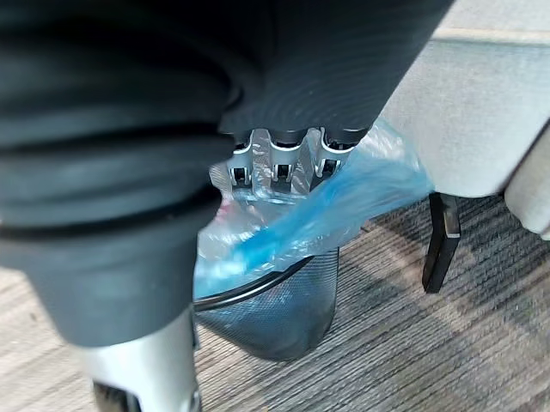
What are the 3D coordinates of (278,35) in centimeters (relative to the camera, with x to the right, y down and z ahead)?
(0.2, -3.2, 4.6)

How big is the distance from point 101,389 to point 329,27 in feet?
0.321

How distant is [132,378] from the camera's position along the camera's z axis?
0.065 meters

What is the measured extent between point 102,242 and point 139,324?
2.4 cm

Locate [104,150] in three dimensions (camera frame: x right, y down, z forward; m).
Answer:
(-0.027, -0.011, 0.043)

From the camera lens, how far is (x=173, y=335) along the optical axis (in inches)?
2.72

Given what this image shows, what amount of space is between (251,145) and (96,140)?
9.0cm

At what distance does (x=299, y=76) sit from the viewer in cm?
5.7

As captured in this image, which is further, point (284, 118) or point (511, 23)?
point (511, 23)

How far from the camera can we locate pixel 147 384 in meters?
0.067

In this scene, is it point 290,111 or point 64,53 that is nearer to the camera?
point 64,53

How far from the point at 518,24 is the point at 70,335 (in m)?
0.228

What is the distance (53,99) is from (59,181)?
0.012 m

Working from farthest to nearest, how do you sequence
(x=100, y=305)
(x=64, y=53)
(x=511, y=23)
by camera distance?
(x=511, y=23) → (x=100, y=305) → (x=64, y=53)

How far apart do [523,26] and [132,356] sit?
0.222 metres

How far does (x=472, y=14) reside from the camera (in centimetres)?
13.5

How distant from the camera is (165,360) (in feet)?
0.225

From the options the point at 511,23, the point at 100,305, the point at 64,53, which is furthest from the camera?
the point at 511,23

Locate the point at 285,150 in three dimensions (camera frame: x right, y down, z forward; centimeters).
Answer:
(0.9, -3.0, 12.1)

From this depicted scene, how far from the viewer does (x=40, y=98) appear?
3.6 centimetres

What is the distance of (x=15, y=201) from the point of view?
0.043 m

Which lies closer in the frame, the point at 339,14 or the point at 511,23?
the point at 339,14

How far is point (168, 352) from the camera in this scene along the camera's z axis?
69 millimetres
